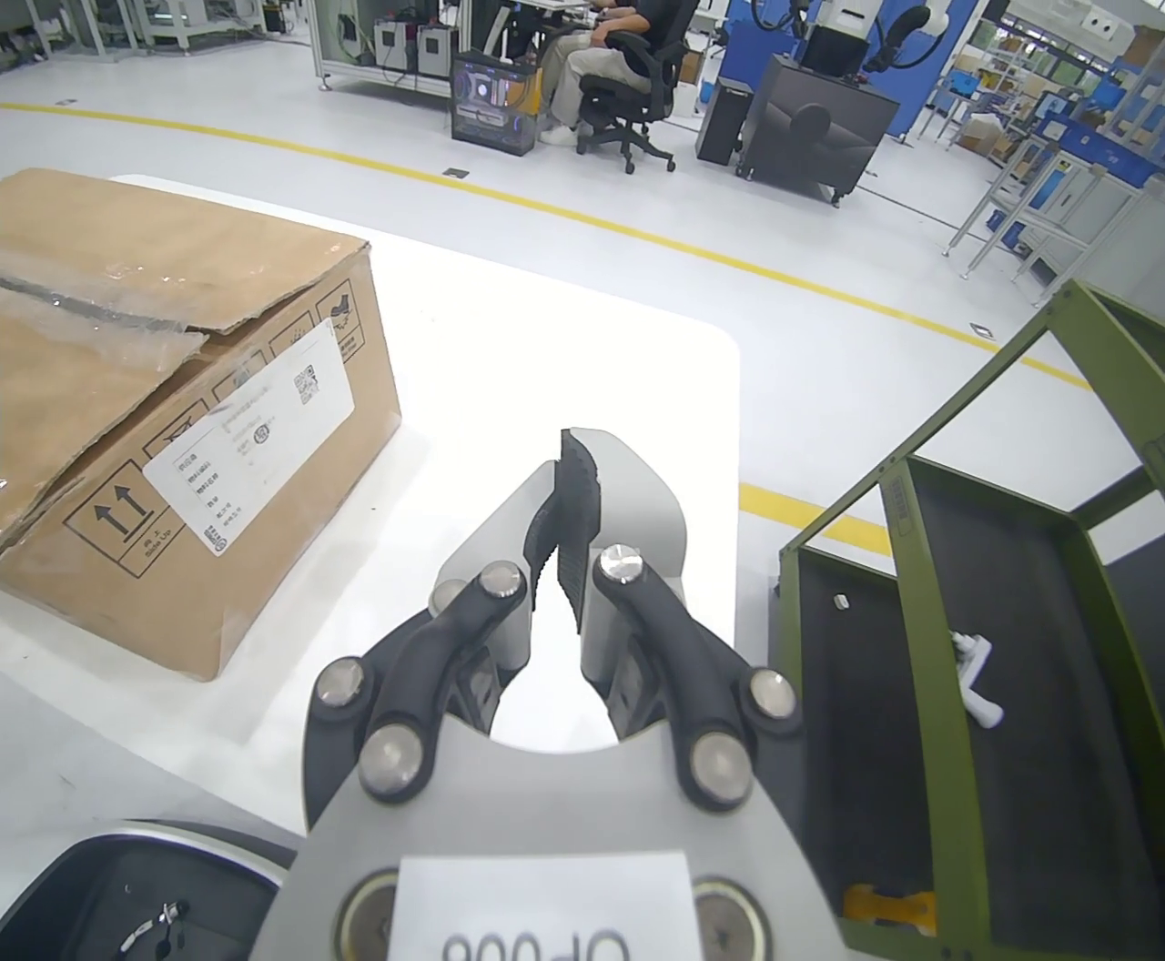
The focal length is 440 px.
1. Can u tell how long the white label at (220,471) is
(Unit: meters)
approx. 0.123 m
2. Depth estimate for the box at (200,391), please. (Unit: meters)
approx. 0.191 m
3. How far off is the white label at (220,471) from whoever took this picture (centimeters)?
approx. 21.5 cm
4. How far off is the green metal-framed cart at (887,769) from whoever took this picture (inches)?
approx. 28.4 in
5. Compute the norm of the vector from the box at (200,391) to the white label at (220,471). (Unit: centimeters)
approx. 4.5 cm
